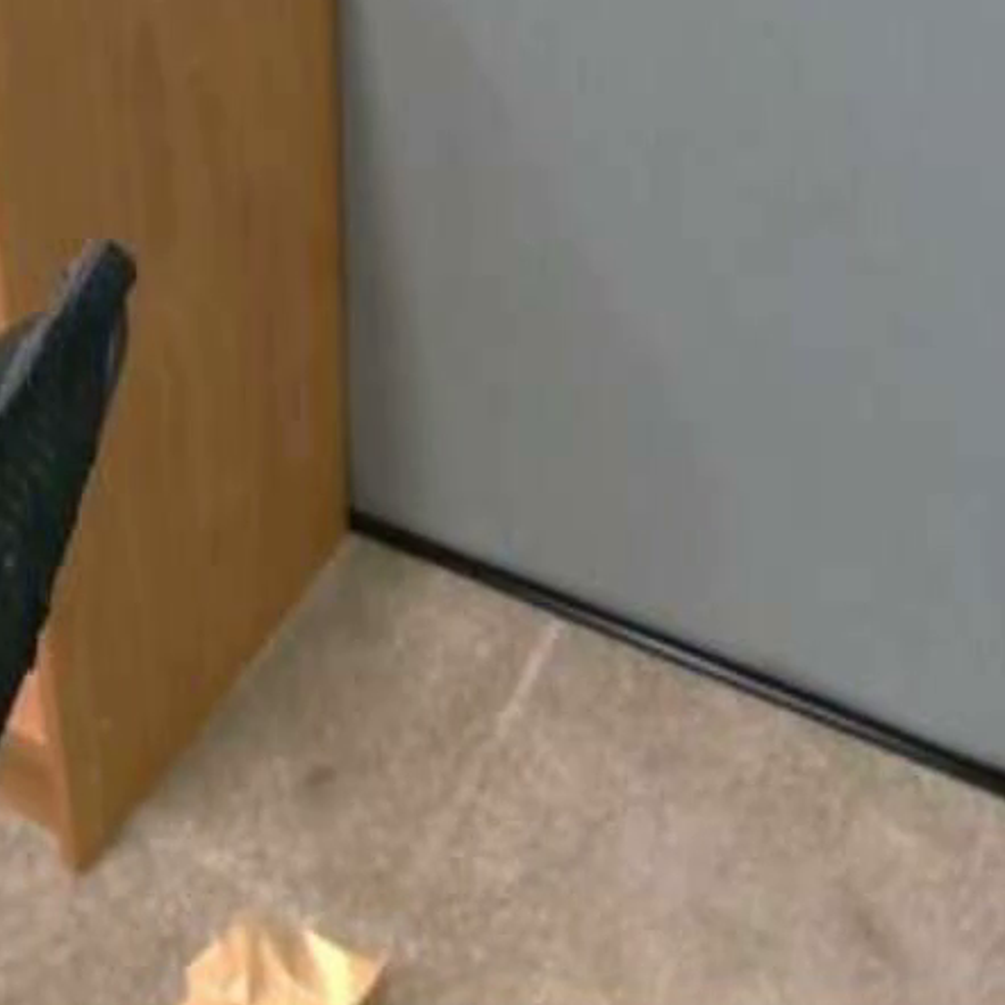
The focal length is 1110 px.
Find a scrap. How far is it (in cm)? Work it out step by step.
Pixel: (280, 978)
Endpoints: (183, 972), (386, 976)
Apparent span = sqrt((386 - 183)**2 + (976 - 972)**2) = 203 px
True span ~ 9.9 cm
Depth = focal length * true span / apparent span = 1110 * 9.9 / 203 = 54.1 cm
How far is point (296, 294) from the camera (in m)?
0.789
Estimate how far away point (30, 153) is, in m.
0.544
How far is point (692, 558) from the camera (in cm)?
78.4
